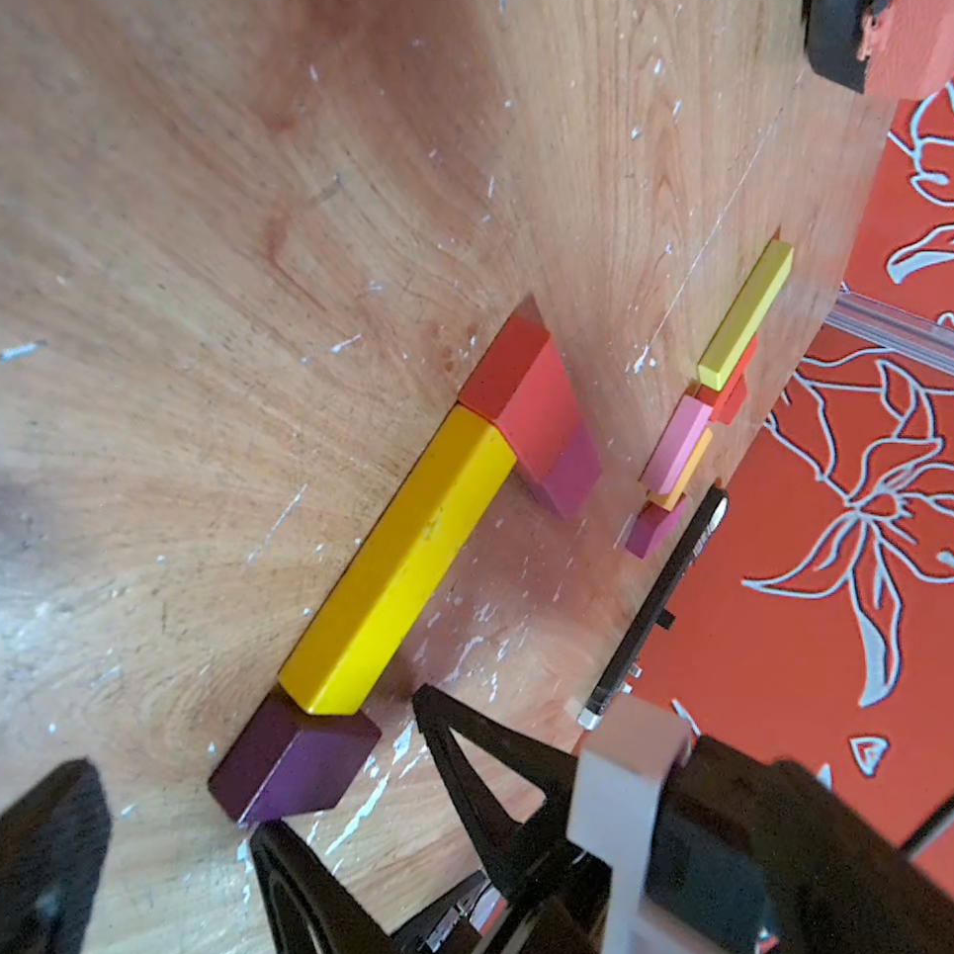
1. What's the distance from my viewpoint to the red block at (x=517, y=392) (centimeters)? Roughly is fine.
Somewhere near 19 centimeters.
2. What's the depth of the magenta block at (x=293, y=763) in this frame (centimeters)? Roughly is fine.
Roughly 19 centimeters.
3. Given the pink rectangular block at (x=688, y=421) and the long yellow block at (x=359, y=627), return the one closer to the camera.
The long yellow block is closer to the camera.
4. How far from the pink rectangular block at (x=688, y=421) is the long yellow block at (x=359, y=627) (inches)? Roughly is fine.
They're about 12 inches apart.
